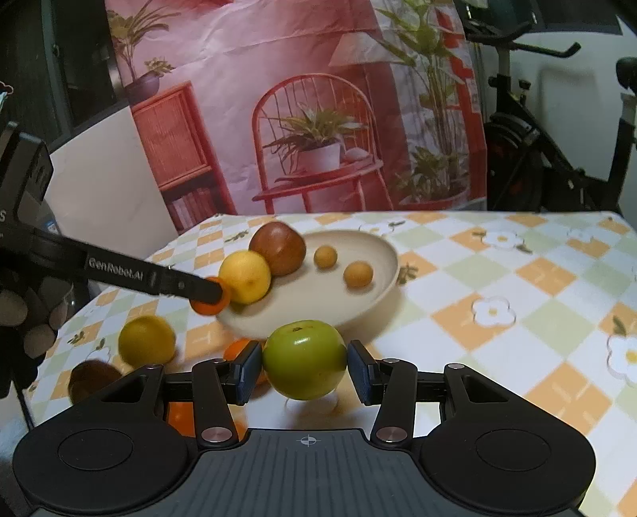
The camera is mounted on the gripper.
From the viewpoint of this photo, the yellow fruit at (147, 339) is 9 in away.
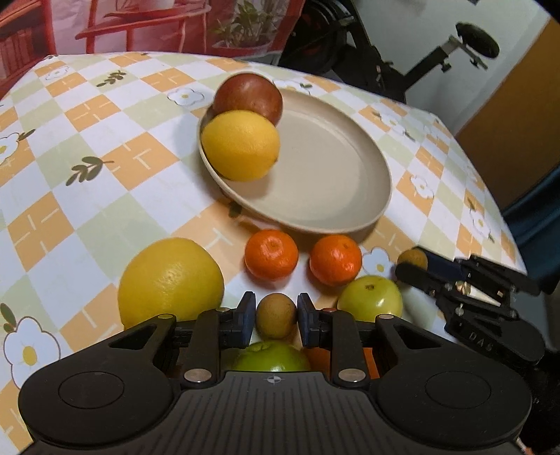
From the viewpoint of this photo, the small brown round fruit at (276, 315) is 6 in away.
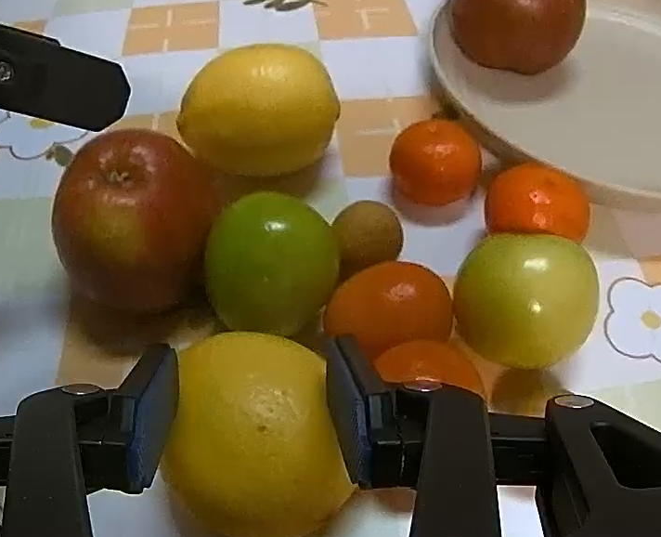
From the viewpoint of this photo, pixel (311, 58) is 11 in away.
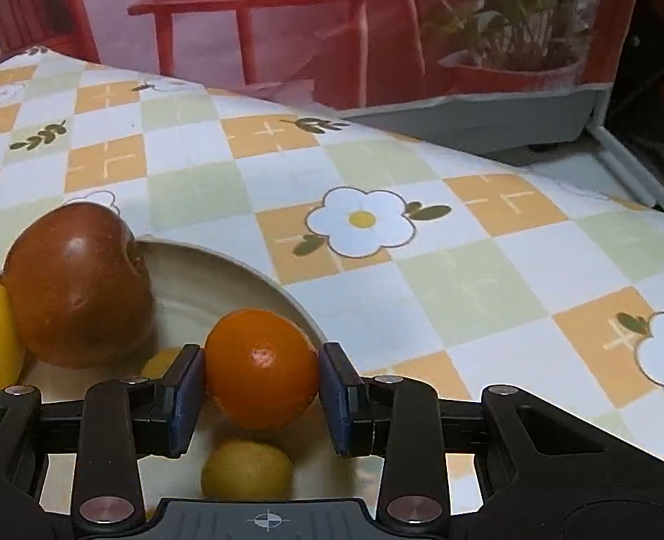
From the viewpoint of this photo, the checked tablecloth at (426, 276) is 10 in away.
